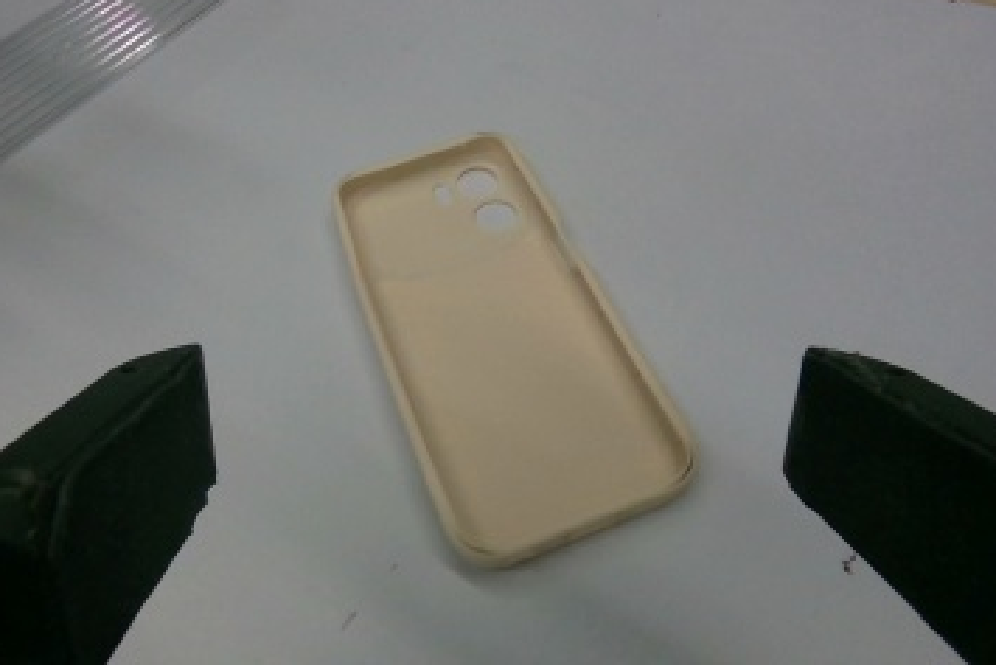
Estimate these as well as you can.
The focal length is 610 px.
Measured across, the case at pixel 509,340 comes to 8 centimeters.
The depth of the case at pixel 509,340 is 22 centimeters.
